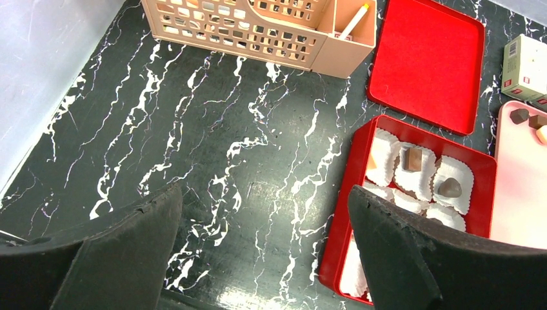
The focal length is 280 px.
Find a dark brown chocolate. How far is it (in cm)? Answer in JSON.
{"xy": [449, 190], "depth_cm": 42.5}
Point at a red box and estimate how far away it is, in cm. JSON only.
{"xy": [481, 163], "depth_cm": 42.1}
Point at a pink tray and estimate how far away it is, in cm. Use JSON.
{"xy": [519, 216], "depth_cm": 45.8}
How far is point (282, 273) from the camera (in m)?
0.380
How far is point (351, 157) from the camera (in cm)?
42.0
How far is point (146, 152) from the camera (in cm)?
38.8
